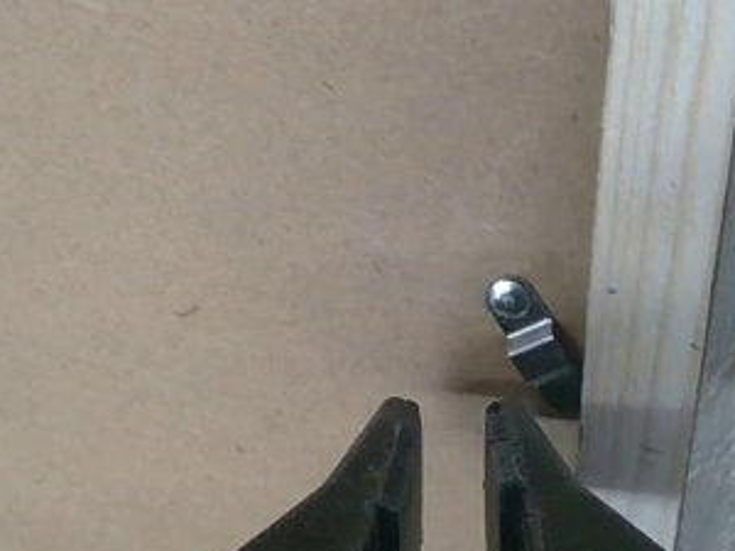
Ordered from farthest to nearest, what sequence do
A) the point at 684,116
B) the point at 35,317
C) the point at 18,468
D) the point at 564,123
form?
the point at 18,468
the point at 35,317
the point at 564,123
the point at 684,116

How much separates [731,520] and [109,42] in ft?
0.387

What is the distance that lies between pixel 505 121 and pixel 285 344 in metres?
0.053

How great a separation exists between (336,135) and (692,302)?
0.183ft

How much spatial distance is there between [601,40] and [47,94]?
3.26 inches

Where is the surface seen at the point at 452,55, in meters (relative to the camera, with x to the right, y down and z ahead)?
(0.011, -0.029, 0.142)

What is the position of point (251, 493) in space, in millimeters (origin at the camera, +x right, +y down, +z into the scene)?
(-20, 38, 189)

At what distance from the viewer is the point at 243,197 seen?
16.2 cm

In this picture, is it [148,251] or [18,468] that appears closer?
[148,251]

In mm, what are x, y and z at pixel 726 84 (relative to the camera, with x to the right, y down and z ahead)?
(39, -21, 113)

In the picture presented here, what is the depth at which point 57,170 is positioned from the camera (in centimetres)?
16.9

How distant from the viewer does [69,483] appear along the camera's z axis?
20.2cm

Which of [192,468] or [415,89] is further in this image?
[192,468]

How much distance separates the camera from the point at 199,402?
0.182 m

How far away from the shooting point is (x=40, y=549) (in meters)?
0.215

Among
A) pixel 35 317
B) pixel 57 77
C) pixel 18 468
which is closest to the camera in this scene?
pixel 57 77

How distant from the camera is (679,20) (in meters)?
0.112

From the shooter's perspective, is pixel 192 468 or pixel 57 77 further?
pixel 192 468

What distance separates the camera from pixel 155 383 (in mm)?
182

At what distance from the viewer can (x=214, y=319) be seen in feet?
0.567

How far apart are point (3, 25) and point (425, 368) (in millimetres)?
80

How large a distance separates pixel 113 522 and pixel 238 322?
5.7cm

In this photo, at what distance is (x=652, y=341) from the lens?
0.131 meters
